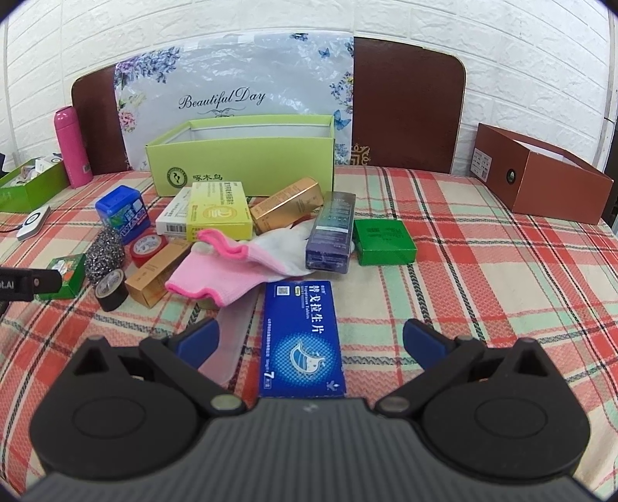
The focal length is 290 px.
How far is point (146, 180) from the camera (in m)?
0.475
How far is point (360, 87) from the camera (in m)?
0.442
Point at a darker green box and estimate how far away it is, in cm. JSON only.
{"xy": [382, 241], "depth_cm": 30.0}
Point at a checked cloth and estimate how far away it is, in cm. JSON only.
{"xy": [496, 276], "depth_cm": 28.0}
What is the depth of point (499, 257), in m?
0.305
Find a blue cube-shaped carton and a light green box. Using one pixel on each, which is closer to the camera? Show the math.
Blue cube-shaped carton: pixel (301, 363), depth ≈ 18.3 cm
Light green box: pixel (265, 152), depth ≈ 36.0 cm
Compare the depths: 18.3 < 36.0
Answer: blue cube-shaped carton
